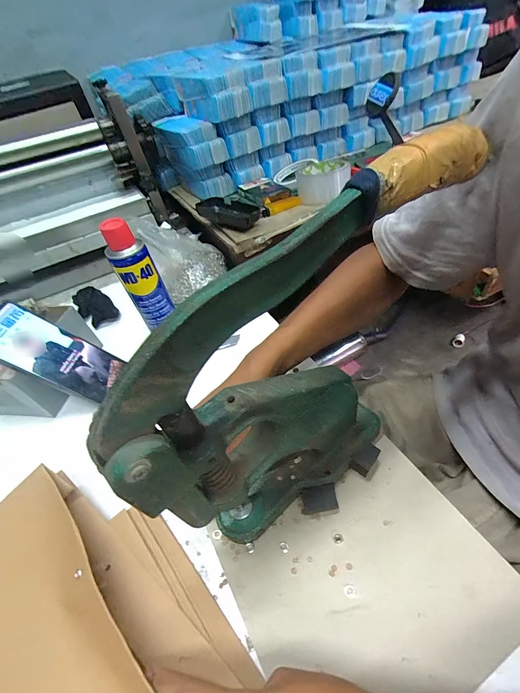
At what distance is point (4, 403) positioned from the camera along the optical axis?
43.5 cm

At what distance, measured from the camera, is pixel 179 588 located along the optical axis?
269mm

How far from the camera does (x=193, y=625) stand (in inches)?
9.80

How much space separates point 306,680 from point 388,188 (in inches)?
11.87

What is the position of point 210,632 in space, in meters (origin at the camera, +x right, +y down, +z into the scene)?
(-0.039, 0.233, 0.246)

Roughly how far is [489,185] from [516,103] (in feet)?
0.182

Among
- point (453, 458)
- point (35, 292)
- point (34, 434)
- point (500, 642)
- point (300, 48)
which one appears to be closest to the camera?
point (500, 642)

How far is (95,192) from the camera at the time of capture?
2.125 ft

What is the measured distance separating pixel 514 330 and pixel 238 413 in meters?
0.318

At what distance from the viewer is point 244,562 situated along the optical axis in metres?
0.278

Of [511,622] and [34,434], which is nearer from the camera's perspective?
[511,622]

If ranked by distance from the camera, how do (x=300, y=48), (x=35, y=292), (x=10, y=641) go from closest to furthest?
1. (x=10, y=641)
2. (x=35, y=292)
3. (x=300, y=48)

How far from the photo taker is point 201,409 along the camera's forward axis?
0.657ft

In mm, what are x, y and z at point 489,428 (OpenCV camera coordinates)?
(295, 107, 377)

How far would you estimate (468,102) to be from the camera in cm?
81.2

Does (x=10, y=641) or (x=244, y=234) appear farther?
(x=244, y=234)

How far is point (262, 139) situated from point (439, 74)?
471 millimetres

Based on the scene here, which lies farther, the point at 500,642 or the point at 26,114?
the point at 26,114

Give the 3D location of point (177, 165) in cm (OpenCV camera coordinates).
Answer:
(-15.1, -33.8, 64.5)

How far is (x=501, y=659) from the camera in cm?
20.2

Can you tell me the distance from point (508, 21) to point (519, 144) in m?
1.248

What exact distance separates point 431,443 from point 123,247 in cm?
48.4

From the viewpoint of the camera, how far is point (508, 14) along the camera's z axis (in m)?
0.993
